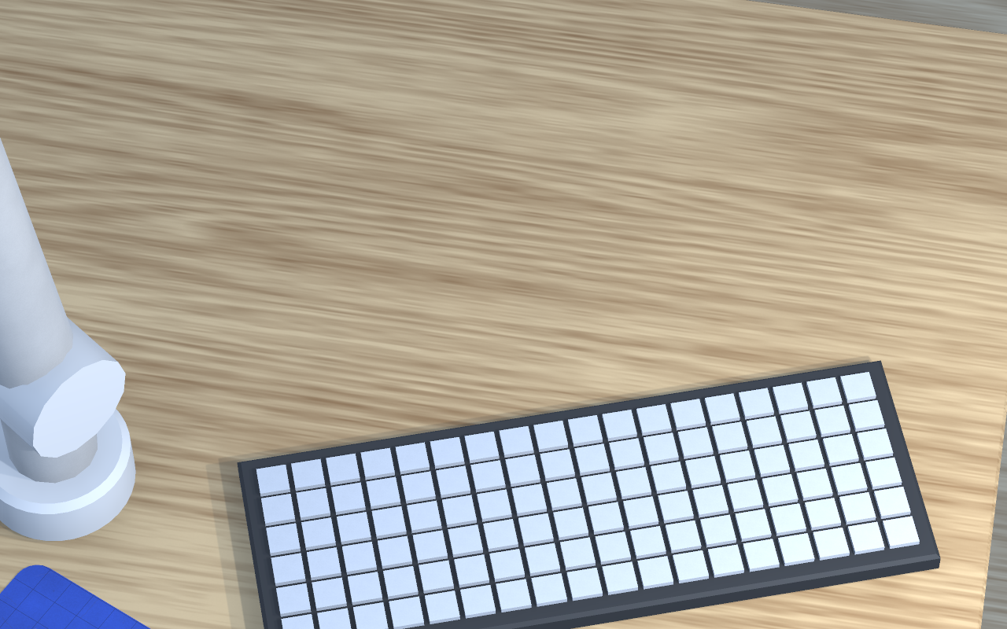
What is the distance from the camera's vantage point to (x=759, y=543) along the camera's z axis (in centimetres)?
180.4

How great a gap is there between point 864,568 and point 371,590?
26.0 cm

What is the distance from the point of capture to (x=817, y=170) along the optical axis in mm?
1971

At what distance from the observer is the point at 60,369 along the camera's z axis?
1.73 m

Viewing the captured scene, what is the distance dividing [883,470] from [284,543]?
0.32 meters

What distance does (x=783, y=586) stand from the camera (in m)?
1.80

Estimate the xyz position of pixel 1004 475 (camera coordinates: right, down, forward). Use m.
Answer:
(0.410, 0.132, 2.792)

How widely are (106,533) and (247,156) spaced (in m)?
0.27

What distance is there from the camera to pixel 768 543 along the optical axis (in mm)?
1804

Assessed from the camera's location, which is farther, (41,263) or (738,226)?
(738,226)

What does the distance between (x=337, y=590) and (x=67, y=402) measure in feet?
0.58

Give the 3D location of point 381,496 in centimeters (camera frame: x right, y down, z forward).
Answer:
(-6.5, 9.7, 182.4)

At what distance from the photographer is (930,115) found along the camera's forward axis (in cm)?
199.4

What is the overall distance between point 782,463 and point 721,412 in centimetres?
4.6

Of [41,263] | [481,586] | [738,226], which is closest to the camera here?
[41,263]

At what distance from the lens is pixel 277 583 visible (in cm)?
179.4

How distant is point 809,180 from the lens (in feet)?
6.45

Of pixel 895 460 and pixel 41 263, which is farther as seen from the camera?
pixel 895 460

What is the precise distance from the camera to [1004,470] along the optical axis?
279.4cm

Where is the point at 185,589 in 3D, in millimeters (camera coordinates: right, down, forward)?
(-169, 146, 1812)

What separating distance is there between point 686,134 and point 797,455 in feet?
0.79

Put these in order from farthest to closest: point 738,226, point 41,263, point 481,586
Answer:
1. point 738,226
2. point 481,586
3. point 41,263

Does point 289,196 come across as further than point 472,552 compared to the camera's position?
Yes
